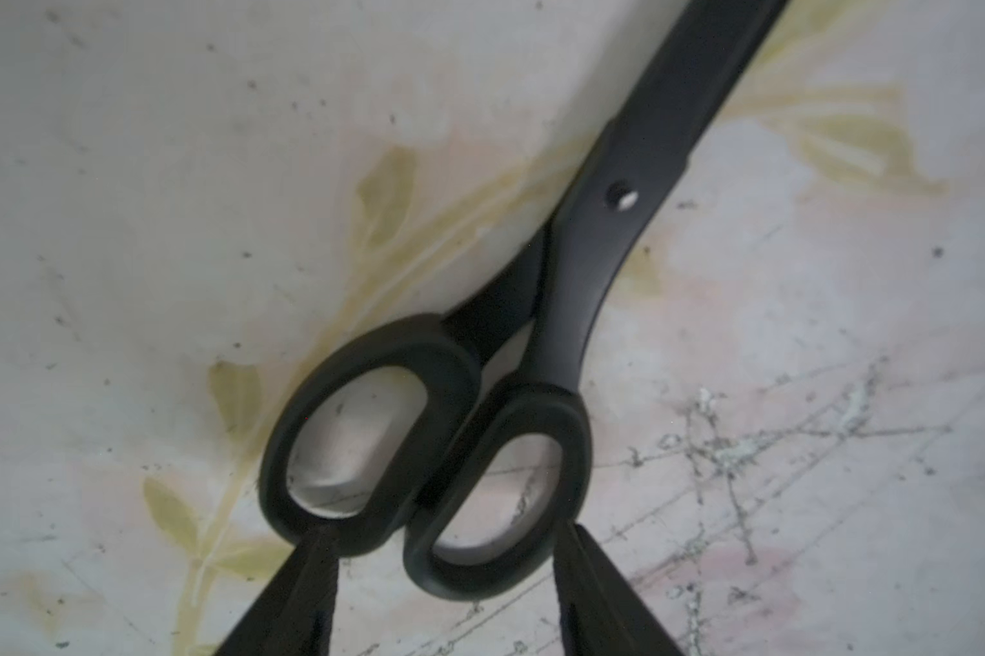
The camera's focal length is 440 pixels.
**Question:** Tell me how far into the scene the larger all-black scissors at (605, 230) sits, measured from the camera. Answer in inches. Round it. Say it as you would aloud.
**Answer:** three inches

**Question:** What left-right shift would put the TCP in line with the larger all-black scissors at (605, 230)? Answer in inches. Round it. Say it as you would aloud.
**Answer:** right by one inch

